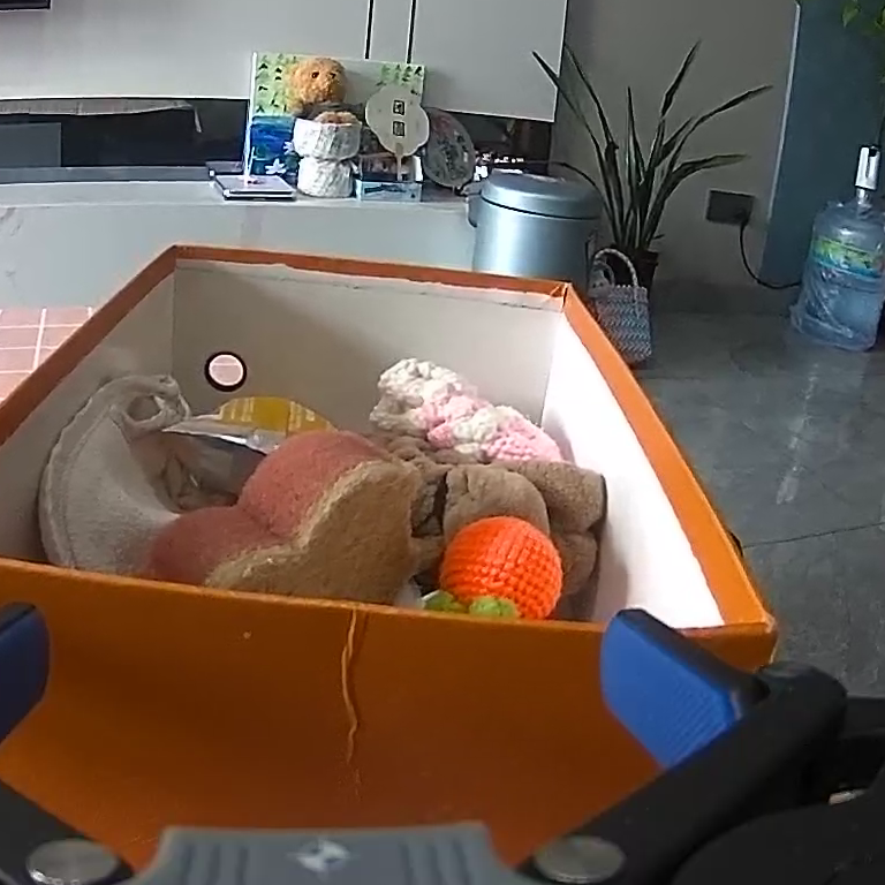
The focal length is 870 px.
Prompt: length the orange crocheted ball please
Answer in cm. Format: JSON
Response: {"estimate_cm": 4.1}

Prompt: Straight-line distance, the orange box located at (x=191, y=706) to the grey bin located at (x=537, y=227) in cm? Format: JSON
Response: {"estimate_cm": 151.7}

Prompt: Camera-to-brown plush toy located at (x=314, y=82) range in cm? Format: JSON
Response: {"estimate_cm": 173.0}

